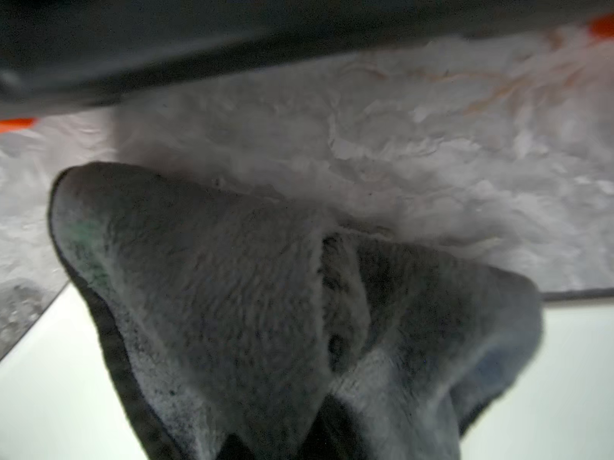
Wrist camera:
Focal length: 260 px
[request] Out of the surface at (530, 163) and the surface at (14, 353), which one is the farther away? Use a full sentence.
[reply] Between the surface at (530, 163) and the surface at (14, 353), the more distant from the lens is the surface at (14, 353).
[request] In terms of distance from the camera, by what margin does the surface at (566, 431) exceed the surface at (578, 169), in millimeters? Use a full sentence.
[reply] The depth of the surface at (566, 431) exceeds that of the surface at (578, 169) by 22 mm.
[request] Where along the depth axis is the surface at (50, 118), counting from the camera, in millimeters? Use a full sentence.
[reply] The depth of the surface at (50, 118) is 118 mm.
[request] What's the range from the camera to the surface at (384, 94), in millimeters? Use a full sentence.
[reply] Looking through the camera, the surface at (384, 94) is about 102 mm away.
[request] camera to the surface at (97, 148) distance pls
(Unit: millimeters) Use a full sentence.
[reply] The camera is separated from the surface at (97, 148) by 119 mm.
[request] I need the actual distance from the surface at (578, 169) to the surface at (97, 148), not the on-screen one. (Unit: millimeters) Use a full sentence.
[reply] Measured point to point, the surface at (578, 169) and the surface at (97, 148) are 203 mm apart.
